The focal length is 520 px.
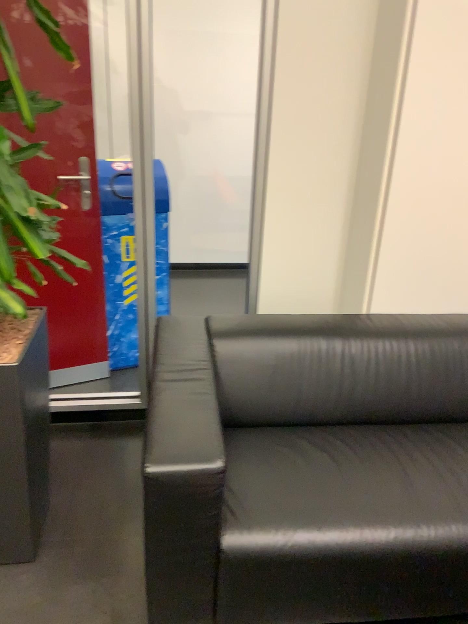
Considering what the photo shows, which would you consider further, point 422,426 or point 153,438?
point 422,426

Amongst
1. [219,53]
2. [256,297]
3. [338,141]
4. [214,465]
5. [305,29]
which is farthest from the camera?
[219,53]

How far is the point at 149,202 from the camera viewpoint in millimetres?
2025

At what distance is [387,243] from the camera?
1914 millimetres

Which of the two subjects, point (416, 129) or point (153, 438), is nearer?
point (153, 438)

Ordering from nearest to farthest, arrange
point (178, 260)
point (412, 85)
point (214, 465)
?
point (214, 465) → point (412, 85) → point (178, 260)

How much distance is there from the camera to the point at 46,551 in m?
1.70

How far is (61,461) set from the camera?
6.97 feet

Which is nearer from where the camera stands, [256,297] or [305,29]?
[305,29]

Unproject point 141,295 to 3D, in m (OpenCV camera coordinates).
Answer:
(-0.38, -0.04, 2.14)

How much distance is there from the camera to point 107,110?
12.5 ft

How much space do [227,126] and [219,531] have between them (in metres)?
3.38

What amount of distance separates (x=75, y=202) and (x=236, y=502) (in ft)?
4.87

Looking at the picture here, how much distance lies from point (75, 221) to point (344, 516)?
5.74 ft

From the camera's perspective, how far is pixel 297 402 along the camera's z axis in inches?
69.6

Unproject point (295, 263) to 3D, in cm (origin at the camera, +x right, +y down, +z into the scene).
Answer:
(26, -17, 216)

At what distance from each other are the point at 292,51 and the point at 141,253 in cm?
94

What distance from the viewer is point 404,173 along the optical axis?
5.97ft

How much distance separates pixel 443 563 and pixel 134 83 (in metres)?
1.81

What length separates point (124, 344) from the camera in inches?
106

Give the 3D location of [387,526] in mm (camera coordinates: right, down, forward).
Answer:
(390, 559, 1313)

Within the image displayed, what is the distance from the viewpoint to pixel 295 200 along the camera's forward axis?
6.74 feet

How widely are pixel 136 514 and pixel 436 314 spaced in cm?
134
